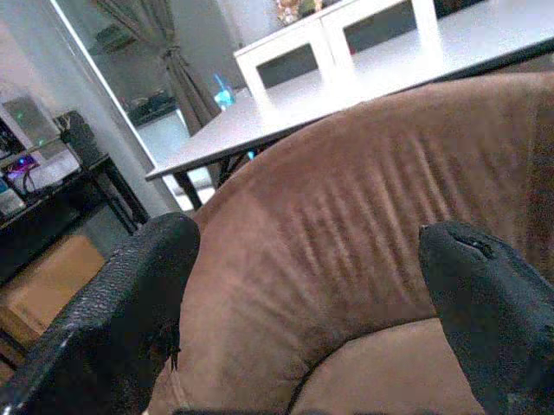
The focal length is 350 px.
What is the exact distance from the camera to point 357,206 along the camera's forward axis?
0.605 metres

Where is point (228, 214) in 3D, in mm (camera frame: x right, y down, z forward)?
(-94, 14, 624)

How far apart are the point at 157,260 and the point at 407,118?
23.30 inches

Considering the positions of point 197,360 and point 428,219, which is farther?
point 428,219

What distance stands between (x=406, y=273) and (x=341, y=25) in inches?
37.99

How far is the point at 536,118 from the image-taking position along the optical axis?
50.1 cm

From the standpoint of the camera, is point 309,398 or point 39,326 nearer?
point 309,398

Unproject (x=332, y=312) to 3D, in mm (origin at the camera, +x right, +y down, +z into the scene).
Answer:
(93, 191, 635)

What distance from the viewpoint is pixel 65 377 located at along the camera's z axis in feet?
0.201

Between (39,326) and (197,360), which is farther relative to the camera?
(39,326)

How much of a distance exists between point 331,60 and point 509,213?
0.942m

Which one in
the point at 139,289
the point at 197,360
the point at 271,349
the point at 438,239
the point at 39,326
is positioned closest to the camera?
the point at 139,289

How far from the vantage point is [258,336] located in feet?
1.868

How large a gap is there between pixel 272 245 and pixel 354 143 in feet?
0.747

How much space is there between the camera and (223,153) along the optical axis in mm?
859

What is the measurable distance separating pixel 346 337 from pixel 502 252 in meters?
0.640

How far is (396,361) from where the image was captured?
0.586 m

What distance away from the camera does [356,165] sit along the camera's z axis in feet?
1.999

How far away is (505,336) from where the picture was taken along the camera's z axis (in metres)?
0.065

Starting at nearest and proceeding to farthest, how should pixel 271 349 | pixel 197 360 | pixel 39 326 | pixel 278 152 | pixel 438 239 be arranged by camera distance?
pixel 438 239 → pixel 197 360 → pixel 271 349 → pixel 278 152 → pixel 39 326

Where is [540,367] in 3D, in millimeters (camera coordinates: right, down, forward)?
(54, 34, 74)

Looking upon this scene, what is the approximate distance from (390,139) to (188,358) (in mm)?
470

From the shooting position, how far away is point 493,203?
54.0 centimetres
